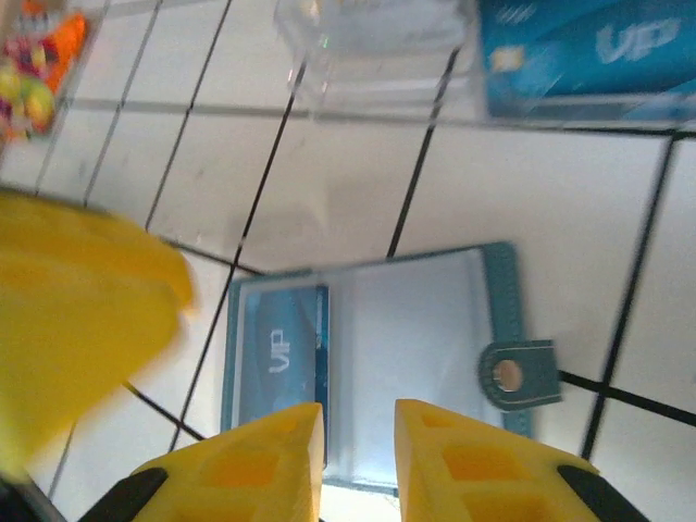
Q1. What's the range from the camera to the blue credit card at <284, 375>? Answer in m. Tell me briefly.
A1. Close to 0.21 meters.

Q2. How far left or right of the fingertips is the blue credit card at <284, 375>? Answer in m. Tell me briefly.
A2. Roughly 0.03 meters to the left.

